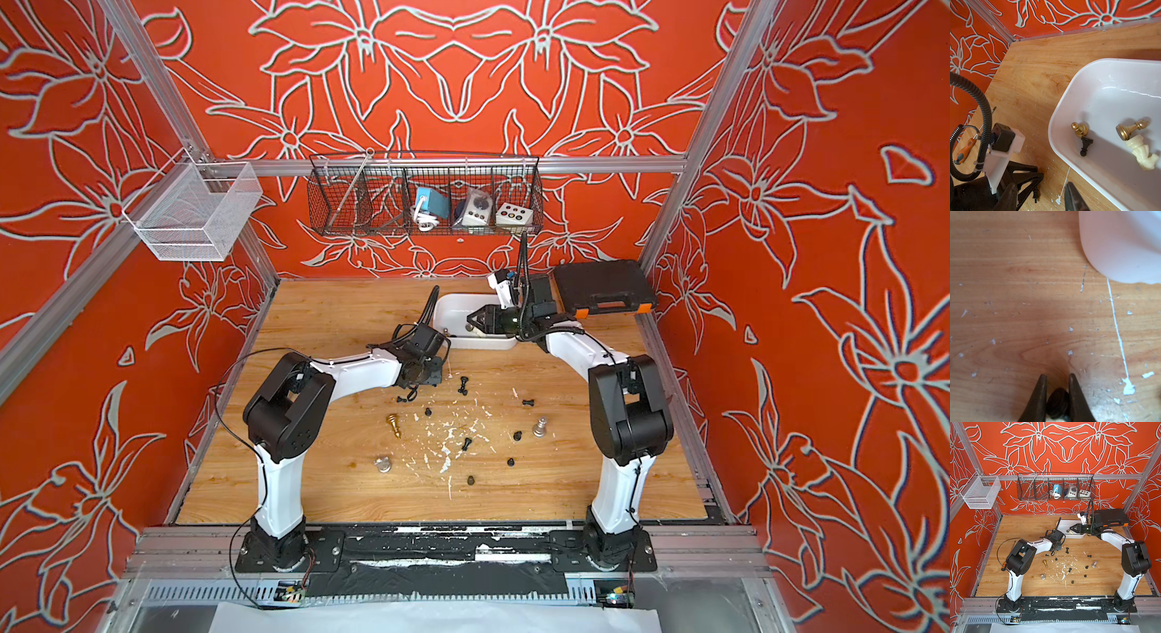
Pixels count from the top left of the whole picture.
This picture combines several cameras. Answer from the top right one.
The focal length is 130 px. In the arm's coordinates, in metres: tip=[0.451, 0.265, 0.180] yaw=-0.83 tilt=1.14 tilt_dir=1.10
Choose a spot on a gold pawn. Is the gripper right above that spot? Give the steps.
Gold pawn: pixel (1078, 129)
Where the gripper would land: (1106, 197)
Error right in the image: about -0.015 m
Error up in the image: about 0.099 m
Image right, in the arm's axes = (cos(yaw), sin(yaw)) = (cos(-0.83), sin(-0.83)) = (0.675, -0.738)
Image up, in the arm's axes = (-sin(yaw), cos(yaw)) = (0.738, 0.675)
Move = error right * image right + error up * image up = -0.015 * (0.675, -0.738) + 0.099 * (0.738, 0.675) = (0.063, 0.078) m
New position = tip + move = (0.451, 0.265) + (0.063, 0.078) = (0.514, 0.343) m
Distance to move = sqrt(0.063^2 + 0.078^2) = 0.100 m
Lined up (within 0.02 m)? 0.100 >= 0.02, so no
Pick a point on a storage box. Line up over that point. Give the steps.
Storage box: pixel (1123, 80)
Where the gripper would land: (1106, 197)
Error right in the image: about 0.074 m
Error up in the image: about 0.158 m
Image right, in the arm's axes = (cos(yaw), sin(yaw)) = (cos(-0.83), sin(-0.83)) = (0.675, -0.738)
Image up, in the arm's axes = (-sin(yaw), cos(yaw)) = (0.738, 0.675)
Move = error right * image right + error up * image up = 0.074 * (0.675, -0.738) + 0.158 * (0.738, 0.675) = (0.167, 0.052) m
New position = tip + move = (0.451, 0.265) + (0.167, 0.052) = (0.618, 0.317) m
Distance to move = sqrt(0.167^2 + 0.052^2) = 0.175 m
Lined up before moving (within 0.02 m)? 0.175 >= 0.02, so no
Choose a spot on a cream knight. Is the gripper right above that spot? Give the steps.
Cream knight: pixel (1142, 154)
Where the gripper would land: (1106, 197)
Error right in the image: about 0.063 m
Error up in the image: about 0.045 m
Image right, in the arm's axes = (cos(yaw), sin(yaw)) = (cos(-0.83), sin(-0.83)) = (0.675, -0.738)
Image up, in the arm's axes = (-sin(yaw), cos(yaw)) = (0.738, 0.675)
Move = error right * image right + error up * image up = 0.063 * (0.675, -0.738) + 0.045 * (0.738, 0.675) = (0.076, -0.016) m
New position = tip + move = (0.451, 0.265) + (0.076, -0.016) = (0.527, 0.249) m
Distance to move = sqrt(0.076^2 + (-0.016)^2) = 0.078 m
Lined up (within 0.02 m)? 0.078 >= 0.02, so no
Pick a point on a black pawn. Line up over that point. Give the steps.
Black pawn: pixel (1085, 145)
Where the gripper would land: (1106, 197)
Error right in the image: about -0.014 m
Error up in the image: about 0.074 m
Image right, in the arm's axes = (cos(yaw), sin(yaw)) = (cos(-0.83), sin(-0.83)) = (0.675, -0.738)
Image up, in the arm's axes = (-sin(yaw), cos(yaw)) = (0.738, 0.675)
Move = error right * image right + error up * image up = -0.014 * (0.675, -0.738) + 0.074 * (0.738, 0.675) = (0.045, 0.060) m
New position = tip + move = (0.451, 0.265) + (0.045, 0.060) = (0.496, 0.325) m
Distance to move = sqrt(0.045^2 + 0.060^2) = 0.075 m
Lined up before moving (within 0.02 m)? 0.075 >= 0.02, so no
